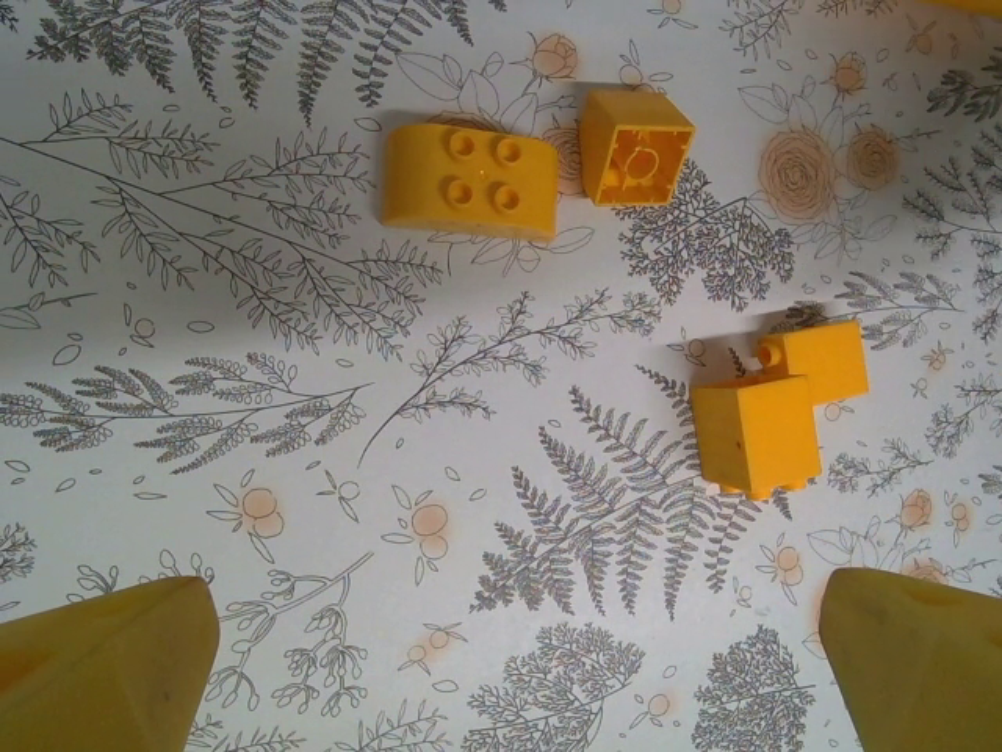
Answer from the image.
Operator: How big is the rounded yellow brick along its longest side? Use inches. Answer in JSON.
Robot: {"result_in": 2.4}
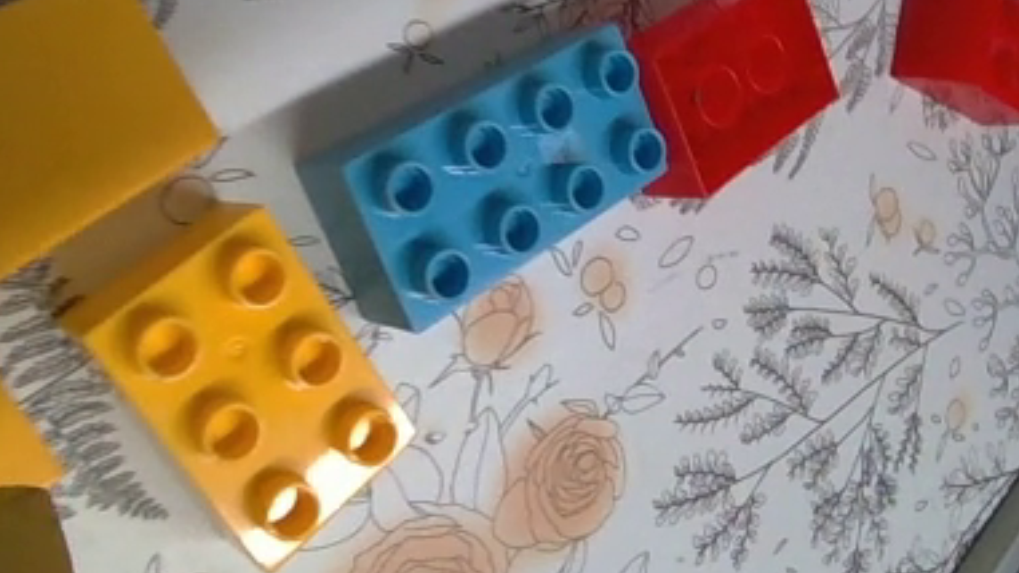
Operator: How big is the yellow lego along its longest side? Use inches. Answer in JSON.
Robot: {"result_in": 1.9}
